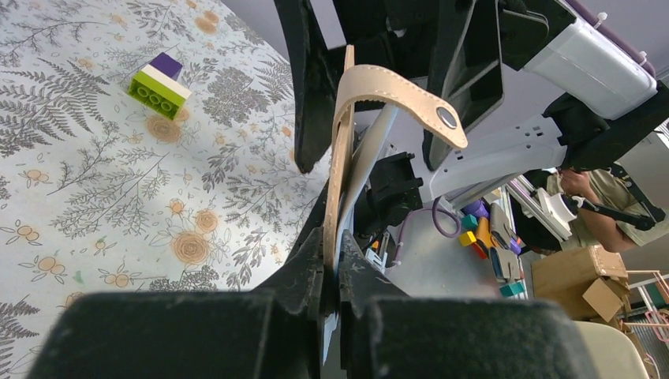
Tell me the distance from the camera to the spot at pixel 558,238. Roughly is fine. 1324 mm
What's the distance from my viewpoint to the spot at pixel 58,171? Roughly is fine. 344 mm
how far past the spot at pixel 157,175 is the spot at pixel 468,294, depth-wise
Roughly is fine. 289 mm
